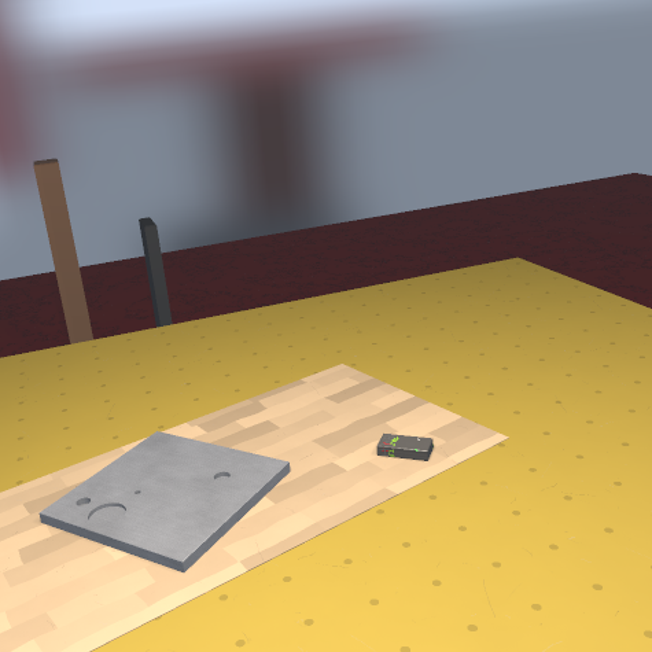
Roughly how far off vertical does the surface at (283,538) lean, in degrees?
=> About 90°.
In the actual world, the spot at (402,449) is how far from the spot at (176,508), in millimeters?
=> About 240mm.
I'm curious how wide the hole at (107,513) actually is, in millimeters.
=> About 37mm.
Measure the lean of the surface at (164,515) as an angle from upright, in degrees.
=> About 90°.
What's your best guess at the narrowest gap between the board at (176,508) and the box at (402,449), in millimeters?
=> About 94mm.
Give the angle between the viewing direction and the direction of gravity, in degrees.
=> About 69°.
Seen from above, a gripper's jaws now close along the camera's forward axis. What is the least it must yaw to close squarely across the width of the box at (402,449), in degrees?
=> About 19°.
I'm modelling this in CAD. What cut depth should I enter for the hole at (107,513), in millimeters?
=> About 4mm.
